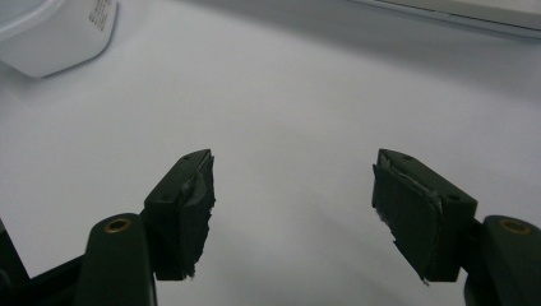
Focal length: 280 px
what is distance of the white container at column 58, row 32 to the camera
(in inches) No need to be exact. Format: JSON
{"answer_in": 10}
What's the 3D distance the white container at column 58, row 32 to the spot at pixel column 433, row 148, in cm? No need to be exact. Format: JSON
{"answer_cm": 33}
